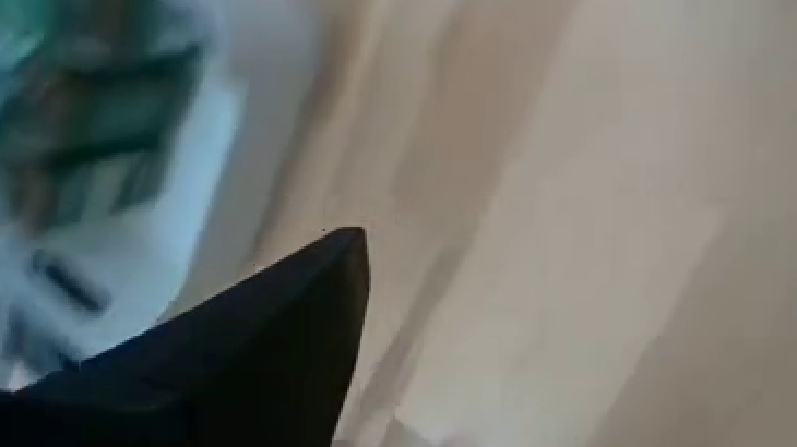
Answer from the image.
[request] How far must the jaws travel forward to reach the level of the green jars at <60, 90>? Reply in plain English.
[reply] Measured along the approach axis, the fingertips are short of the green jars at <60, 90> by 19.4 centimeters.
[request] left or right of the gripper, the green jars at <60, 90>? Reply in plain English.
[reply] The side of the gripper that the green jars at <60, 90> is on is the left.
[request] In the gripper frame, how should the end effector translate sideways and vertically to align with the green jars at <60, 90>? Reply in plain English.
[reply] To line the gripper up with the green jars at <60, 90> in its own frame, it should move 20.3 centimeters left and 2.7 centimeters down.
